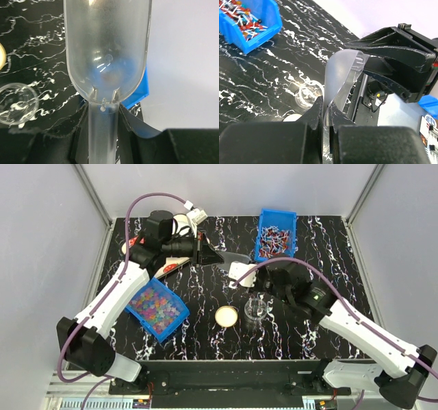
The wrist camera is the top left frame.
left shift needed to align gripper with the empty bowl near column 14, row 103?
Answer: yes
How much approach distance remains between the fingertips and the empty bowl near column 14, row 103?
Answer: 9.7 centimetres
